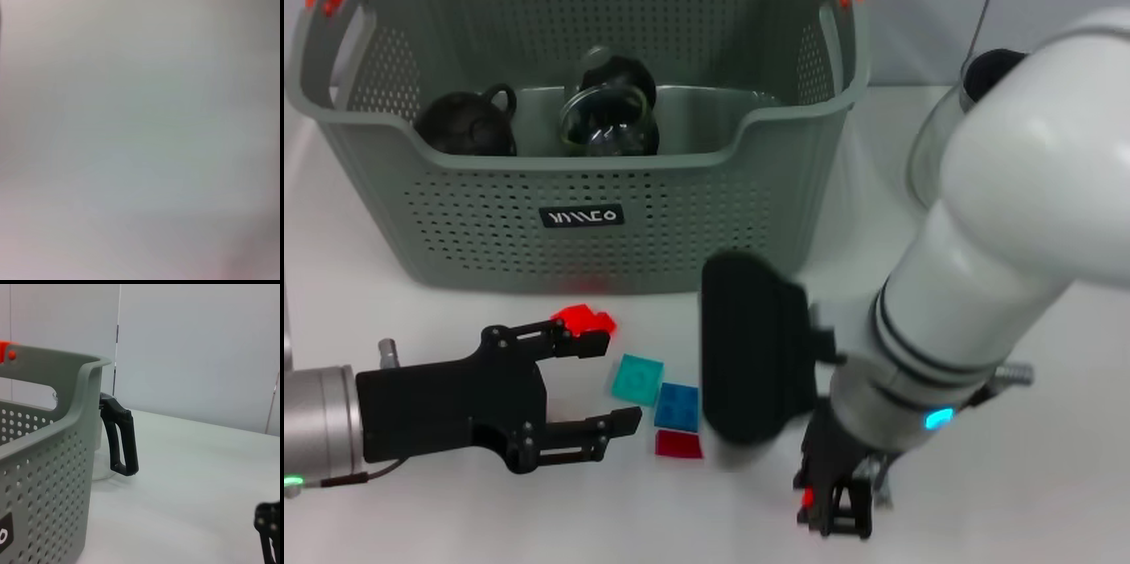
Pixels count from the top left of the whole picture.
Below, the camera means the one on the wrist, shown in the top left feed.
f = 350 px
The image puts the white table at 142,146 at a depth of 21 cm.
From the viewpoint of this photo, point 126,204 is 21 cm away.
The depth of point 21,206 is 21 cm.
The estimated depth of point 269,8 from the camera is 22 cm.
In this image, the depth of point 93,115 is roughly 22 cm.
